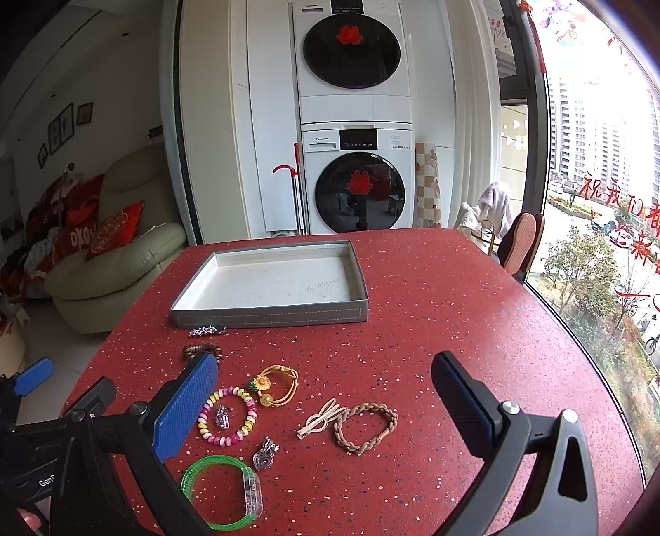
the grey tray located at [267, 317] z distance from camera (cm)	33.4
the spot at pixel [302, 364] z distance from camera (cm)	28.4
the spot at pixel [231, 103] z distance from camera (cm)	83.6
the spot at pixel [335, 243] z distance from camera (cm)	50.5
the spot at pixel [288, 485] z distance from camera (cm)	16.1
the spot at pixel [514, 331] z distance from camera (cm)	28.3
